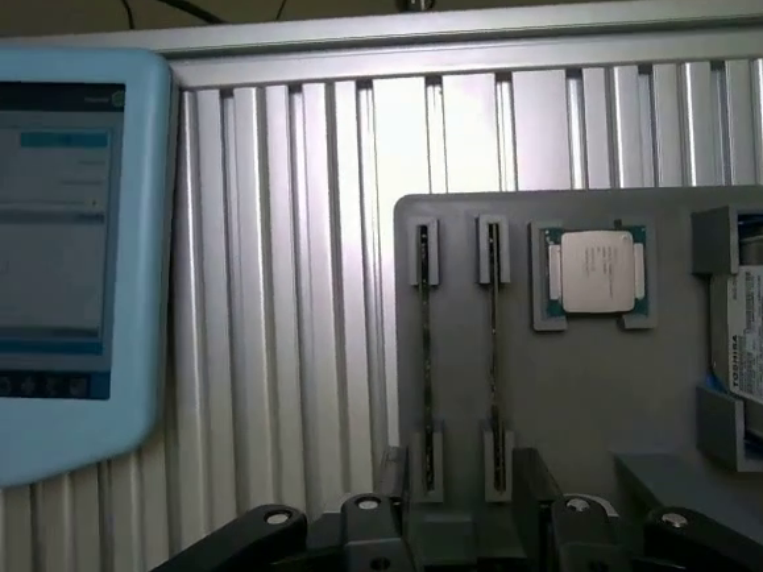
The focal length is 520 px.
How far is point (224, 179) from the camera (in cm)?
30.2
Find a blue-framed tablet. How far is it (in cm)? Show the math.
Pixel: (86, 115)
Edges: (88, 49), (88, 463)
Apparent size = 463 - 49 = 414 px
Actual size: about 21.4 cm
Distance = focal length * actual size / apparent size = 520 * 21.4 / 414 = 26.9 cm
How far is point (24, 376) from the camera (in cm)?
26.5
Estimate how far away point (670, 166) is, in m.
0.29
